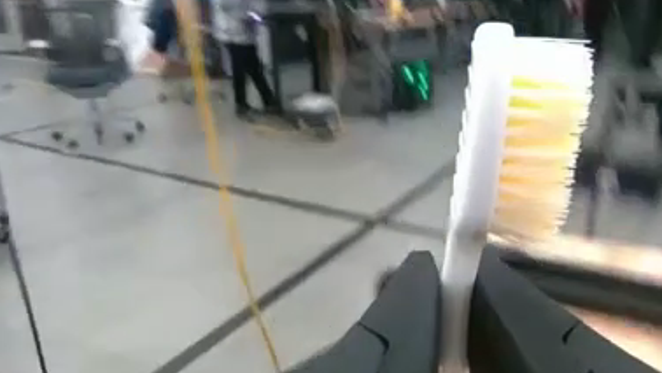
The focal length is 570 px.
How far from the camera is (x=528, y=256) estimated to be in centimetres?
66.7

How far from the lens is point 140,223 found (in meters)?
2.992

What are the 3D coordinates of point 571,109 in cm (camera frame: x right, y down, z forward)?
(3.6, -1.2, 8.2)

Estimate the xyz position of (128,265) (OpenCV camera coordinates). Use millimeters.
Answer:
(-875, 343, 2592)

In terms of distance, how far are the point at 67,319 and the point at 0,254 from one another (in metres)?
0.774

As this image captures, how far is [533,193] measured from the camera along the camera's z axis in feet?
0.279

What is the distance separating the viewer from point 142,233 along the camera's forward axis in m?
2.876

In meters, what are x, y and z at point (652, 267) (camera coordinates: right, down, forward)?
(0.380, 0.096, 0.635)

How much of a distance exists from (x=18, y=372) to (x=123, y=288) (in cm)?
53.6

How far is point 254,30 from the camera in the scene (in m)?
4.639

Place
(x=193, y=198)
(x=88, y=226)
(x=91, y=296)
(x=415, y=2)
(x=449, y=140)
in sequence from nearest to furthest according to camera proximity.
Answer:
(x=91, y=296) → (x=88, y=226) → (x=193, y=198) → (x=449, y=140) → (x=415, y=2)

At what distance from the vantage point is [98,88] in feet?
14.171

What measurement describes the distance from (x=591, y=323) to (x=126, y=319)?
1950mm

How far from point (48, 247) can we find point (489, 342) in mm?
3036

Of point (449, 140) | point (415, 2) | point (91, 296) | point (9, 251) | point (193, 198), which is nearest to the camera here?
point (91, 296)

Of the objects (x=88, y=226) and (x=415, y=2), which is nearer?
(x=88, y=226)

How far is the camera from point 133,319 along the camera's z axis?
7.166 ft

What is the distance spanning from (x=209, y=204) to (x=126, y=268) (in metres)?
0.714

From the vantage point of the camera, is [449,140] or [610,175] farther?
[449,140]

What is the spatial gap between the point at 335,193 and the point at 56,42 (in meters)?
2.590

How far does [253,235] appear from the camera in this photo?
2.774 meters

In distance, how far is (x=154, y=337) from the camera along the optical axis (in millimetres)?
2064

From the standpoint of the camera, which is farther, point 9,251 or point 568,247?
point 9,251
